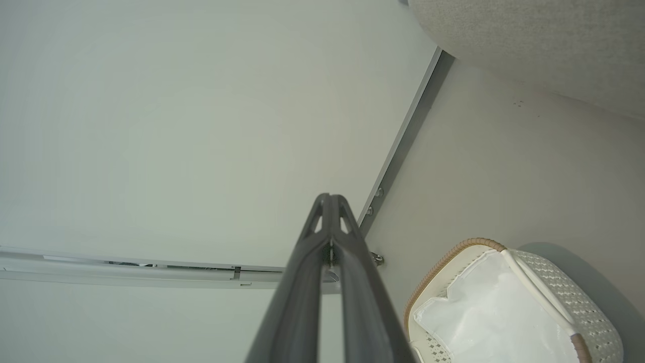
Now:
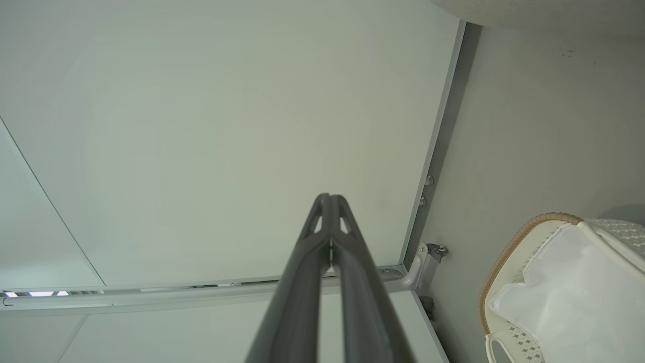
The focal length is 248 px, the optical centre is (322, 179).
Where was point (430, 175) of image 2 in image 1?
[381, 188]
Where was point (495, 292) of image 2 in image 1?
[420, 303]
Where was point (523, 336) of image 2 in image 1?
[437, 346]
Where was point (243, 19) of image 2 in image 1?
out of view
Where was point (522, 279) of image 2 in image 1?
[445, 295]
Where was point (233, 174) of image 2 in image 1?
[182, 147]
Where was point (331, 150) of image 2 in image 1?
[293, 144]
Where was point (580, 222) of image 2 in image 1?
[504, 250]
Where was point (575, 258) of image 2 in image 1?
[493, 281]
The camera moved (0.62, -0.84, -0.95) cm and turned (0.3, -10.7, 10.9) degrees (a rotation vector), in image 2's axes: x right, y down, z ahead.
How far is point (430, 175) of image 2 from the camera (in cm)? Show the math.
In image 1: (381, 188)
Lens distortion: small
Corrected for the turn = (381, 188) rotated by (-0.3, 10.7, -10.9) degrees = (433, 173)
Parallax in x = 433 - 430 = 3 px, too small to triangulate
Depth by eye ≈ 88.7 cm
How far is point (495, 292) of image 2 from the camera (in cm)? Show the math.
In image 1: (420, 303)
Lens distortion: small
Corrected for the turn = (420, 303) rotated by (-0.3, 10.7, -10.9) degrees = (504, 291)
Parallax in x = 504 - 495 = 9 px, too small to triangulate
Depth by eye ≈ 44.9 cm
